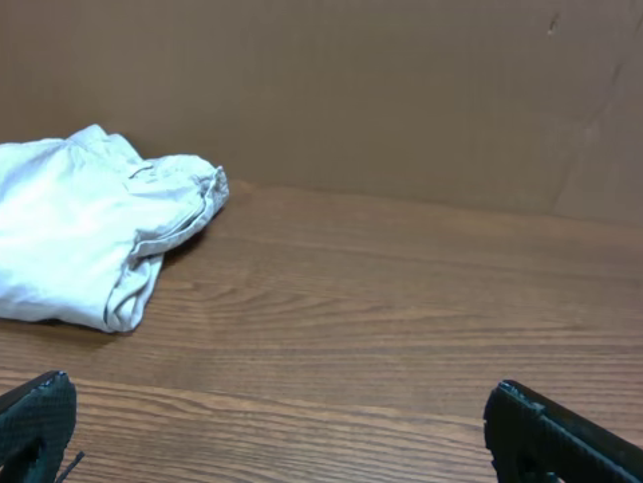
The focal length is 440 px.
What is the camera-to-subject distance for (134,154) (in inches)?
21.10

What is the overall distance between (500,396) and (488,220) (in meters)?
0.550

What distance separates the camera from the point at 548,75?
1.795 feet

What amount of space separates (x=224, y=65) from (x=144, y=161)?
0.155 m

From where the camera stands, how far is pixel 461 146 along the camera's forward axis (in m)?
0.593

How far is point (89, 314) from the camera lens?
11.36 inches

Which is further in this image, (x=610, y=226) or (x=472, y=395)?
(x=610, y=226)

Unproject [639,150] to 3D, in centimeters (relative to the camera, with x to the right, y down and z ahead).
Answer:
(41.8, -11.9, 60.7)

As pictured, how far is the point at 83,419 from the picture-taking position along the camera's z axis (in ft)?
0.847

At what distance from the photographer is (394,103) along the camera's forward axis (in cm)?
55.7

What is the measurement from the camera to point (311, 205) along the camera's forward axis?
0.573 meters

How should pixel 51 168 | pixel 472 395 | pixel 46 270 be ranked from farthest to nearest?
pixel 51 168 > pixel 472 395 > pixel 46 270

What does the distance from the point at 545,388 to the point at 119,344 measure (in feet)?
1.078

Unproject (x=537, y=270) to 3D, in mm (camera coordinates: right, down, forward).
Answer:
(242, 32, 509)

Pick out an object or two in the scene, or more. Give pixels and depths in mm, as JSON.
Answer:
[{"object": "brown cardboard wall", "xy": [391, 93], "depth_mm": 550}]

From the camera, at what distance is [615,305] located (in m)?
0.471

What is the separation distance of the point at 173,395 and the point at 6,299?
0.140 m

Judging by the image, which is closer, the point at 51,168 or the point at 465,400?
the point at 465,400
